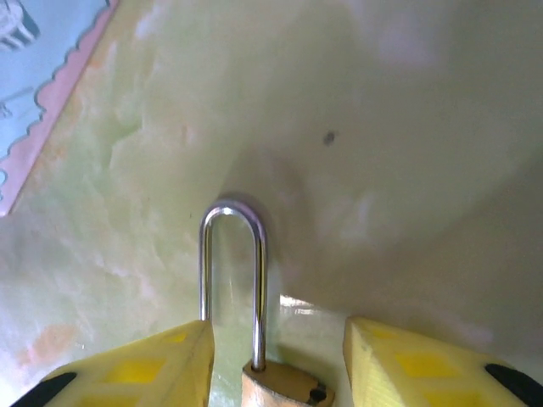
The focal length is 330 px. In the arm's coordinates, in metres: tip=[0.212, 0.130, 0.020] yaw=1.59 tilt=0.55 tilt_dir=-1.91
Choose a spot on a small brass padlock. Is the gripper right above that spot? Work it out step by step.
Small brass padlock: at (284, 388)
Spot straight below the gripper: (296, 314)
Gap right in the picture ≈ 0.000 m
Gap up in the picture ≈ -0.021 m
Picture right, in the arm's axes = (cos(yaw), sin(yaw)) = (cos(1.59), sin(1.59)) = (-0.019, 1.000)
Picture up, in the arm's axes = (-sin(yaw), cos(yaw)) = (-1.000, -0.019)
Move = gap right × picture right + gap up × picture up = 0.000 × (-0.019, 1.000) + (-0.021) × (-1.000, -0.019) = (0.021, 0.000) m
New position = tip + move = (0.212, 0.130) + (0.021, 0.000) = (0.233, 0.130) m
Distance to move = √(0.021² + 0.000²) = 0.021 m
Lined up (within 0.02 m)? 0.021 ≥ 0.02, so no
